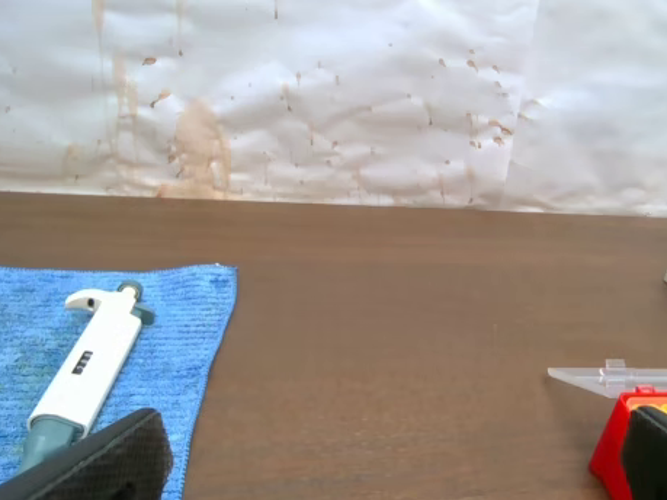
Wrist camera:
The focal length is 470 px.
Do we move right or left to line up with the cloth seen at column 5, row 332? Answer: The answer is left.
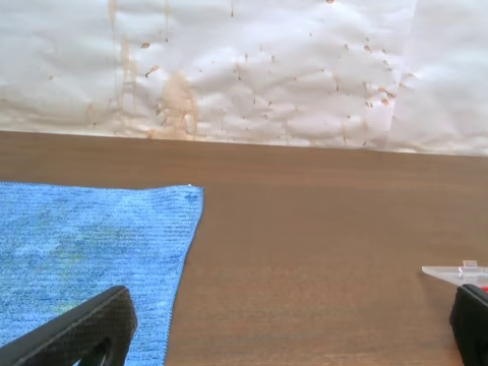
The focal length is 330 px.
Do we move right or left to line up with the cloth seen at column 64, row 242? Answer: The answer is left.
